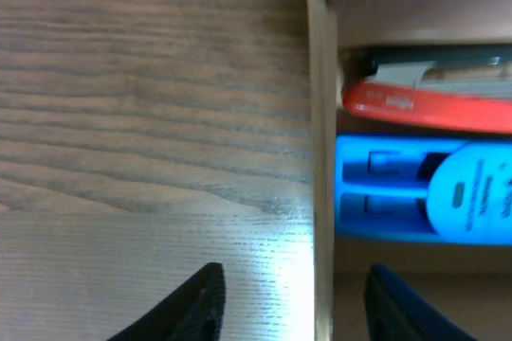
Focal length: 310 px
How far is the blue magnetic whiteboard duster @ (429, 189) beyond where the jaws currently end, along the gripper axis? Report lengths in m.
~0.057 m
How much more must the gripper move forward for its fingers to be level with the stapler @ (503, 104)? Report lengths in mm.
~68 mm
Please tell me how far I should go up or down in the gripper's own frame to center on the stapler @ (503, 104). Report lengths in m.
0.038 m up
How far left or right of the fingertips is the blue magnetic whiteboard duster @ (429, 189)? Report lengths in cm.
6.7 cm to the right
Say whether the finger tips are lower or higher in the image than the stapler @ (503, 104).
Lower
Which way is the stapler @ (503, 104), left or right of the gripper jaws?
Right
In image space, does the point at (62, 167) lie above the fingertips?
Yes
